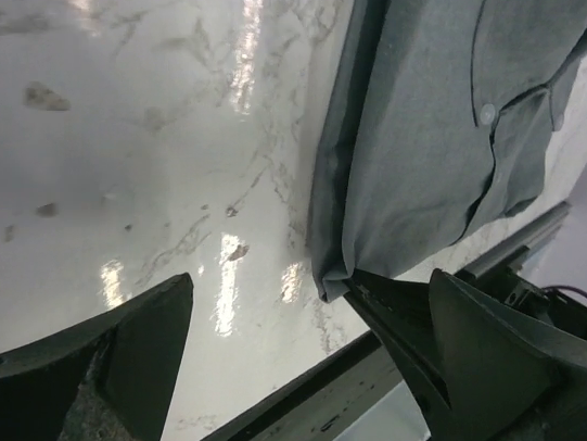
Of the point at x=452, y=310 and the point at x=574, y=171, which is a longer way from the camera? point at x=574, y=171
Of the point at x=96, y=40 and the point at x=147, y=231, which is a longer way from the camera? point at x=147, y=231
Of the point at x=37, y=313 and the point at x=86, y=419, which is a longer way from the camera? point at x=37, y=313
Quick one: depth of the point at x=379, y=125? In cm, please. Leave out the unit. 18.4
Estimate how far the point at x=96, y=40 lies from the point at x=147, y=231 in the physical scene. In cm, please. Leave out the unit. 6.7
Quick check: how far is the point at x=379, y=125 from the point at x=86, y=419? In cm, please. Leave out the unit. 15.0
